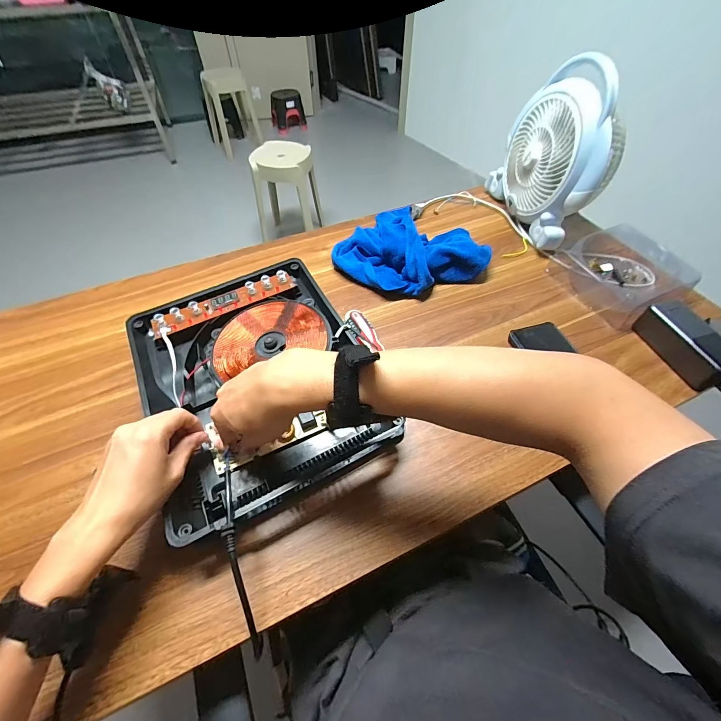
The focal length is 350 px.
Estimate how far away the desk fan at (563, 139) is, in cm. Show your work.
Edge pixels: (618, 72), (508, 211)
True size ≈ 32.7 cm
Size in the image = √((618 − 508)² + (211 − 72)²) = 177 px
Distance = focal length × true size ÷ size in the image = 350 × 32.7 ÷ 177 = 64.7 cm
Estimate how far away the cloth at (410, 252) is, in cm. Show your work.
Edge pixels: (355, 228), (478, 280)
True size ≈ 24.4 cm
Size in the image = √((478 − 355)² + (280 − 228)²) = 134 px
Distance = focal length × true size ÷ size in the image = 350 × 24.4 ÷ 134 = 63.7 cm
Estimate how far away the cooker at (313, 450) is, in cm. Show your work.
Edge pixels: (163, 512), (404, 423)
True size ≈ 34.3 cm
Size in the image = √((404 − 163)² + (512 − 423)²) = 257 px
Distance = focal length × true size ÷ size in the image = 350 × 34.3 ÷ 257 = 46.7 cm
